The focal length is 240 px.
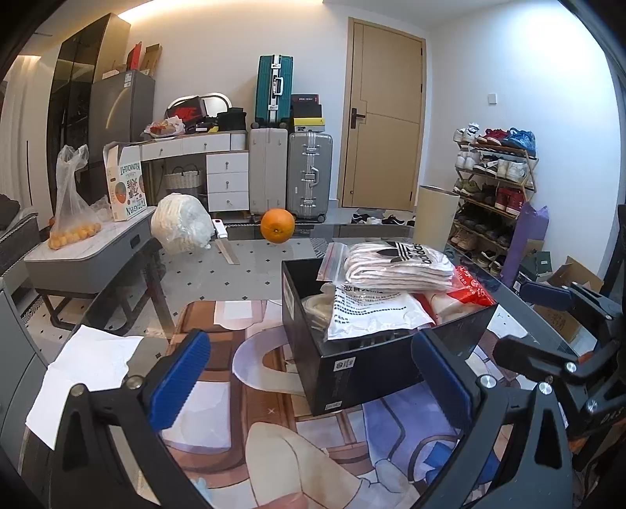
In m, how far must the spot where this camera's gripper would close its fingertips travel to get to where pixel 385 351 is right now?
0.05

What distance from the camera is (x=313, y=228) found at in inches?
21.43

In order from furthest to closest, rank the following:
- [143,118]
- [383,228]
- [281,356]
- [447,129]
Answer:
1. [447,129]
2. [143,118]
3. [383,228]
4. [281,356]

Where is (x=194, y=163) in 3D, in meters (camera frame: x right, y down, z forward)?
(-1.040, -0.859, 1.816)

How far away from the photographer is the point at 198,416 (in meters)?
0.14

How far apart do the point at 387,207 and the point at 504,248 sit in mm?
1551

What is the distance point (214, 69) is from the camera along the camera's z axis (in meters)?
1.60

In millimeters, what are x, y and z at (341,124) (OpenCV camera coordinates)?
(291, -1335, 2088)

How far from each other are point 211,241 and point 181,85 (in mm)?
2267

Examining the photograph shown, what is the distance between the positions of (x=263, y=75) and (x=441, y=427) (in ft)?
6.82

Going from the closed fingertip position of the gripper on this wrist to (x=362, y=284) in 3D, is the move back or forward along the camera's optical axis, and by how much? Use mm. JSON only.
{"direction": "forward", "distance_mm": 56}

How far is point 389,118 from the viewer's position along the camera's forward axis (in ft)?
6.90

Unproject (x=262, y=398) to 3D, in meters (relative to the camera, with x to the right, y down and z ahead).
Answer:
(-0.040, 0.111, 0.167)

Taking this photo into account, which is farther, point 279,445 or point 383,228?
point 383,228

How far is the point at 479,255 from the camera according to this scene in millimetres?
1421

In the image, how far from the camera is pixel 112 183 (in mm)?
723

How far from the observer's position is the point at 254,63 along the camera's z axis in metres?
1.65

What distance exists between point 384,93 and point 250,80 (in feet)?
4.38

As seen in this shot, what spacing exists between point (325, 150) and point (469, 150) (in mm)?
1132

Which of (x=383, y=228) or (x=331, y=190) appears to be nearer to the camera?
(x=383, y=228)

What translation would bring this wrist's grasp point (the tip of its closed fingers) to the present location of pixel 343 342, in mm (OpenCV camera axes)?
(21, 19, 22)

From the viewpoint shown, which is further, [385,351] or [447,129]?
[447,129]

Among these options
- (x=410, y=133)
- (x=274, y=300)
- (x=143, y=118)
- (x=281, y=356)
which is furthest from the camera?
(x=410, y=133)

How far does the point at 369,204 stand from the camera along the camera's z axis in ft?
8.33

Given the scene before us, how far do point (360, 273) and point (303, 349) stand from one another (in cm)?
7.3

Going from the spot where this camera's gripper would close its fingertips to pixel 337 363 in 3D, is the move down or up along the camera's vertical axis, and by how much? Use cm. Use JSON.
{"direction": "down", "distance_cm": 2.4}

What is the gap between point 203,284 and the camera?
31.2 cm
